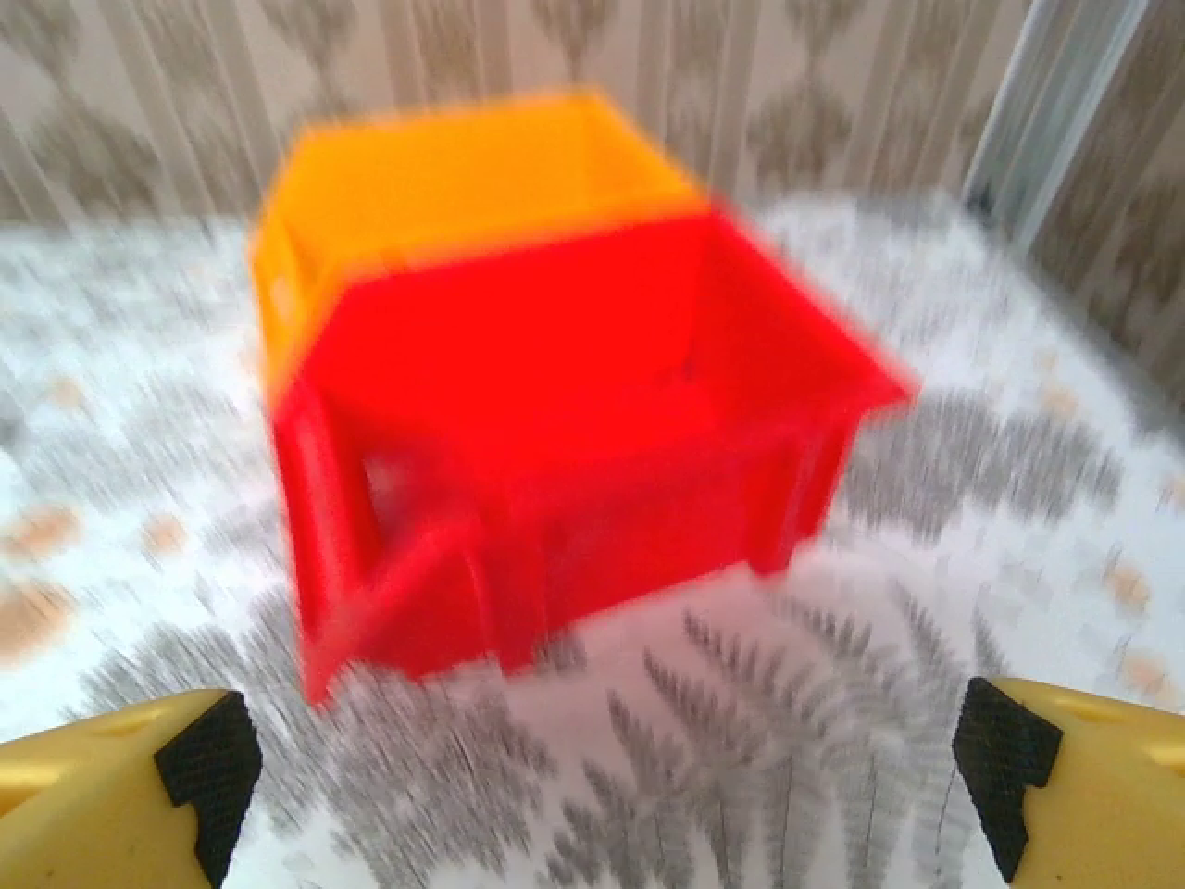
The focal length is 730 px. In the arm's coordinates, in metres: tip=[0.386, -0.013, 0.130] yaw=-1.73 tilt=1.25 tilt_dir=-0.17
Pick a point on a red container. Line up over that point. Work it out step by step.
Red container: pixel (576, 426)
Spot straight below the gripper: below the image
Gap right in the image ≈ -0.007 m
Gap up in the image ≈ 0.178 m
Image right, in the arm's axes = (cos(yaw), sin(yaw)) = (cos(-1.73), sin(-1.73)) = (-0.159, -0.987)
Image up, in the arm's axes = (-sin(yaw), cos(yaw)) = (0.987, -0.159)
Move = gap right * image right + gap up * image up = -0.007 * (-0.159, -0.987) + 0.178 * (0.987, -0.159) = (0.177, -0.021) m
Target = tip + move = (0.386, -0.013) + (0.177, -0.021) = (0.563, -0.034) m
Length of the move = sqrt(0.177^2 + (-0.021)^2) = 0.178 m
Lined up before moving (within 0.02 m)? 0.178 >= 0.02, so no
